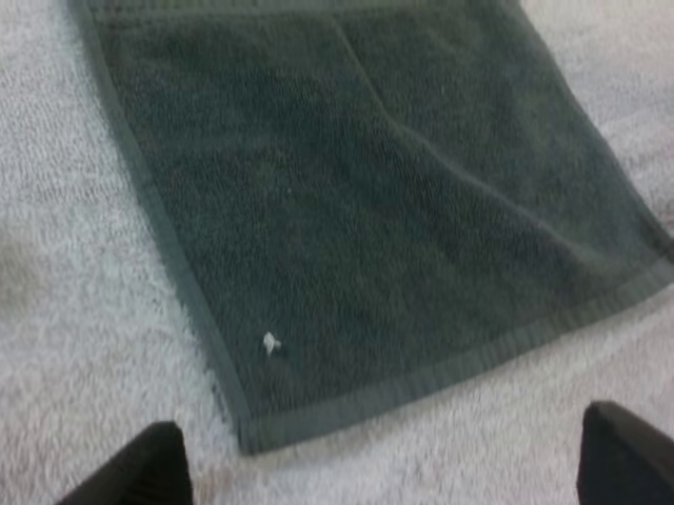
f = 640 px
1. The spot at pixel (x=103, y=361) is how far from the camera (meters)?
0.241
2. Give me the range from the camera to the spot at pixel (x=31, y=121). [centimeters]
26.1
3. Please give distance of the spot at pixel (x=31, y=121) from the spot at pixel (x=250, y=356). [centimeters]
12.9
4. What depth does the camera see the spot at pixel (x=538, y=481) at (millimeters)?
292
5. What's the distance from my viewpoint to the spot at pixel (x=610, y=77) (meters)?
0.410
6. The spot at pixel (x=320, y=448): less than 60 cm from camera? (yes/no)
Yes
